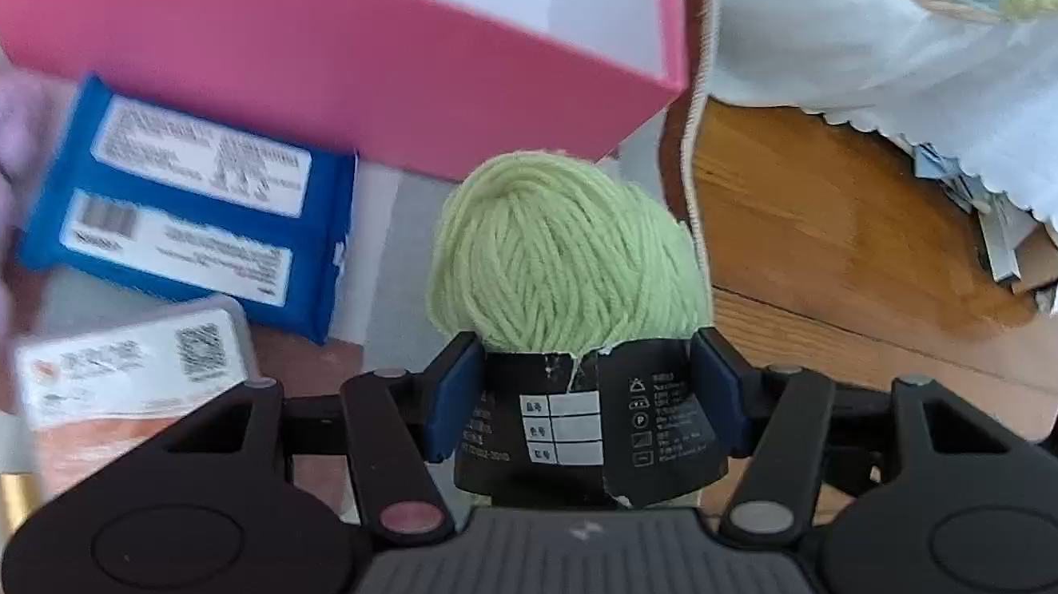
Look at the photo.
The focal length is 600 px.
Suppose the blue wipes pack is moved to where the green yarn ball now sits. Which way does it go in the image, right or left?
right
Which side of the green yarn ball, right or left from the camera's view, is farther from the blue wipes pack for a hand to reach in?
right
